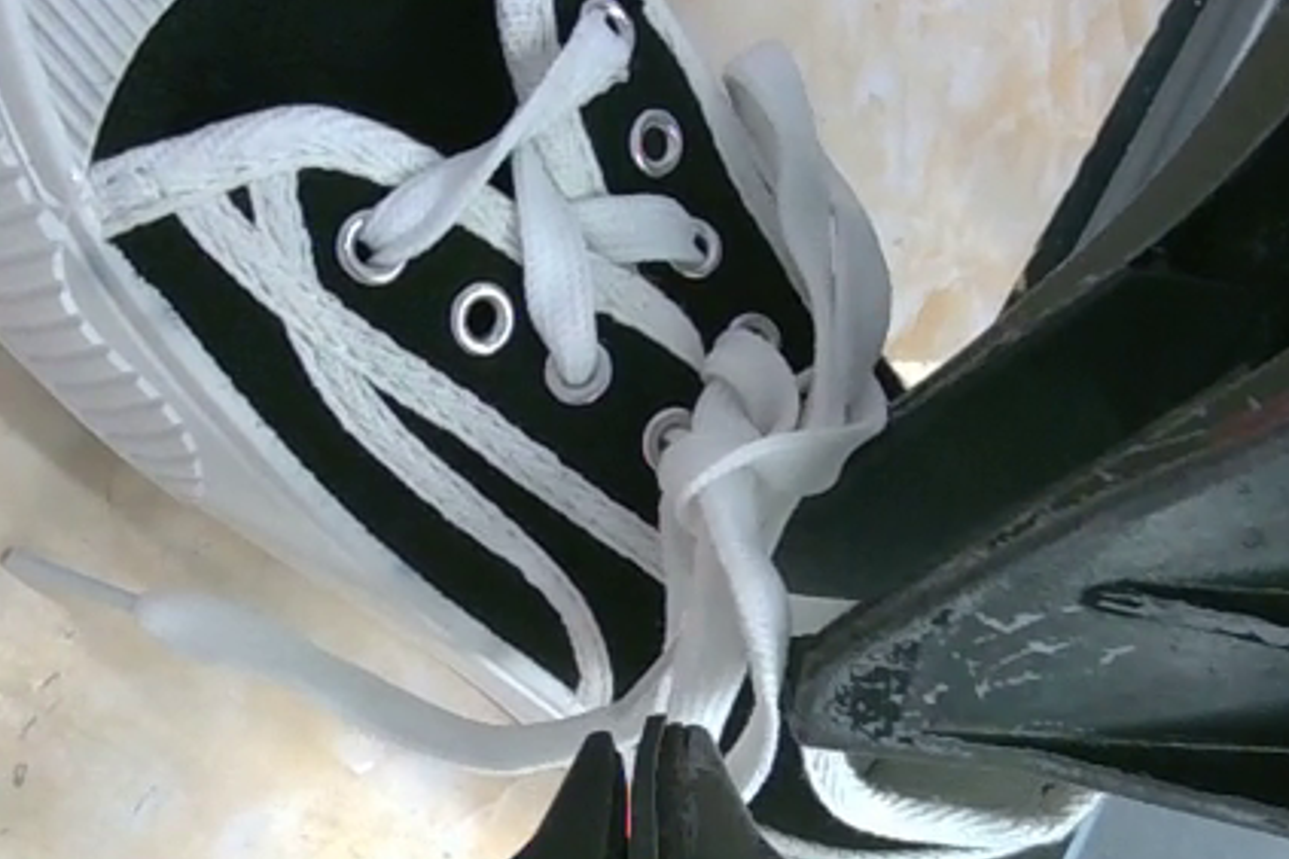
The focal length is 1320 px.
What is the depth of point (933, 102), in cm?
30.0
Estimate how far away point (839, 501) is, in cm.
17.4
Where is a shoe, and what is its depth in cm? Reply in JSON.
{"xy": [428, 269], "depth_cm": 16.1}
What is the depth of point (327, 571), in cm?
18.8
